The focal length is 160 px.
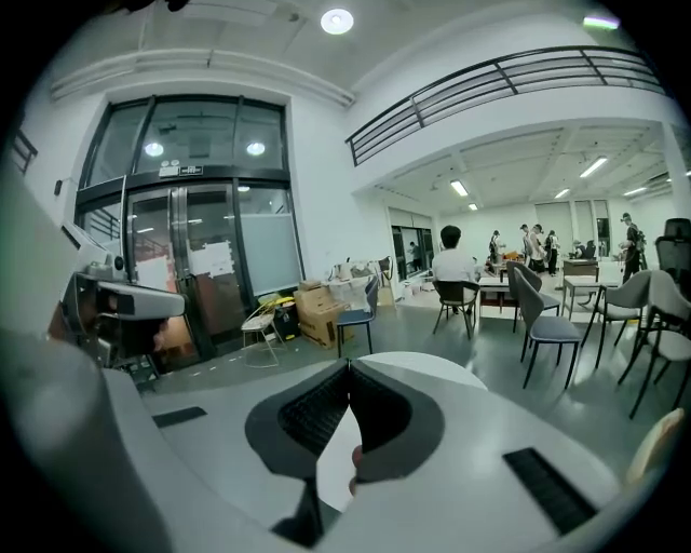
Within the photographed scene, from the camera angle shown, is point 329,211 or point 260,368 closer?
point 260,368

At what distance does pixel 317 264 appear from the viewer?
8.892ft

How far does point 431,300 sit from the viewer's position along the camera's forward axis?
3.52m

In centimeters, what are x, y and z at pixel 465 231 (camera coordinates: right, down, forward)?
(425.3, -166.5, 516.0)

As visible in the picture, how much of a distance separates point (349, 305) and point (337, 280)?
16.17 inches

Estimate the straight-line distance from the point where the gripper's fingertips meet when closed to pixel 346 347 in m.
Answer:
2.02

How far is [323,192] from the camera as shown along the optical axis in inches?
108.27

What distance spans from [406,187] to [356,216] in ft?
5.91

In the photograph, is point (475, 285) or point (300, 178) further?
point (300, 178)

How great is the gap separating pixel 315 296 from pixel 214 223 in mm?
1827

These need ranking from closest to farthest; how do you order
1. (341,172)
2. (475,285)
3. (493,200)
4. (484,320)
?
1. (475,285)
2. (484,320)
3. (341,172)
4. (493,200)

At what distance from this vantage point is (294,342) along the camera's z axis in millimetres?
2212

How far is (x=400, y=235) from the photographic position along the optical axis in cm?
494.6

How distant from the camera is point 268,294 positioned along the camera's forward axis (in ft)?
8.14

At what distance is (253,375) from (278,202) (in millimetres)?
2641

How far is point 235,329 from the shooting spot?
6.825ft

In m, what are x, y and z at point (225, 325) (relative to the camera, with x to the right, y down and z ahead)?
(-1.806, 0.705, 1.979)

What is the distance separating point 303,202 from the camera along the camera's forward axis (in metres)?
2.51

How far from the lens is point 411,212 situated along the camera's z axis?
205.31 inches

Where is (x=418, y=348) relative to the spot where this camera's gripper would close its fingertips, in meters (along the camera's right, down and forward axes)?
(0.763, 0.736, 1.542)

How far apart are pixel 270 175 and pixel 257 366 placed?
9.374ft

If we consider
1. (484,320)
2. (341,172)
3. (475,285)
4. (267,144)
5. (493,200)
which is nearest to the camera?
(475,285)

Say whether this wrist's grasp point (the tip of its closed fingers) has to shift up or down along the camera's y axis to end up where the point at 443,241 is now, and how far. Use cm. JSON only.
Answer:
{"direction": "up", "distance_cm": 43.7}

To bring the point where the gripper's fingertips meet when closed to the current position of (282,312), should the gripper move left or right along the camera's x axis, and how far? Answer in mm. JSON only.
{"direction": "left", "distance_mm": 938}

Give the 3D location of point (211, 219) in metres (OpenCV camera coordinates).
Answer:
(-1.962, -0.809, 1.831)

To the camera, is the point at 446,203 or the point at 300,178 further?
the point at 446,203

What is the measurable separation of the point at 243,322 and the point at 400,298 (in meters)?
3.34
